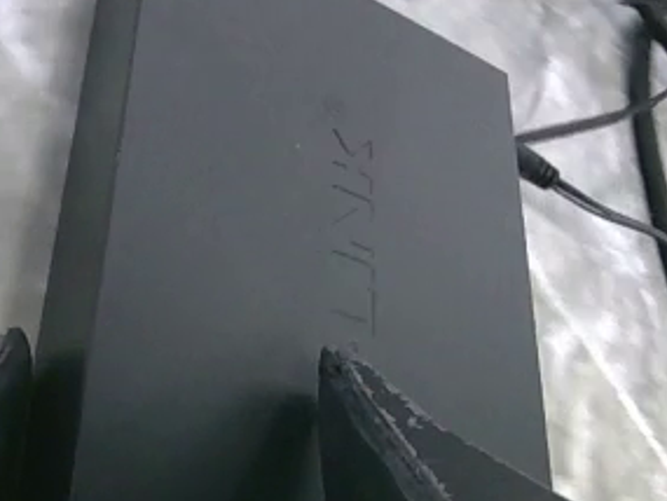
Seen from the camera, the point at x=1, y=47 lies at a depth of 0.17m.
Comparing the point at x=345, y=422 with the point at x=352, y=90, the object at greater depth is the point at x=352, y=90.
The picture puts the point at x=586, y=69 at a depth of 0.32m.
The vector from the point at x=586, y=69 to the point at x=352, y=90 has a length of 0.15m.
Between the point at x=600, y=101 and the point at x=633, y=424, the one that comes first in depth is the point at x=633, y=424.
In this image, the depth of the point at x=242, y=291 is roughly 0.15m.
